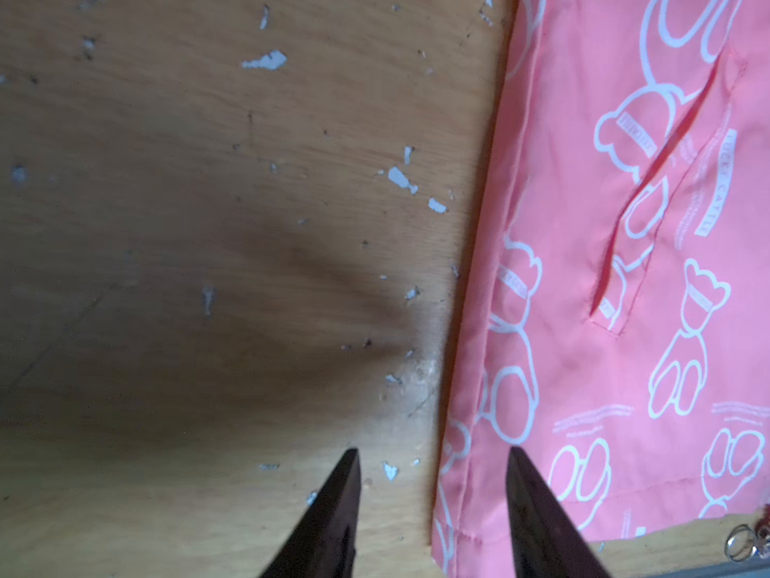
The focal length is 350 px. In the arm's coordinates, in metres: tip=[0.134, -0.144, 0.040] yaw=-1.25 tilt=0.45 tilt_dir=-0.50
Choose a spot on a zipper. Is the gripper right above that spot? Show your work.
Zipper: at (760, 539)
Going straight down, the gripper lands at: (390, 402)
Gap right in the image ≈ 0.219 m
Gap up in the image ≈ -0.120 m
Image right, in the arm's axes = (cos(yaw), sin(yaw)) = (cos(-1.25), sin(-1.25)) = (0.315, -0.949)
Image up, in the arm's axes = (-sin(yaw), cos(yaw)) = (0.949, 0.315)
Move = gap right × image right + gap up × image up = 0.219 × (0.315, -0.949) + (-0.120) × (0.949, 0.315) = (-0.045, -0.246) m
Goal = tip + move = (0.134, -0.144) + (-0.045, -0.246) = (0.089, -0.390) m
Length of the move = √((-0.045)² + (-0.246)²) = 0.250 m
Lined up (within 0.02 m)? 0.250 ≥ 0.02, so no
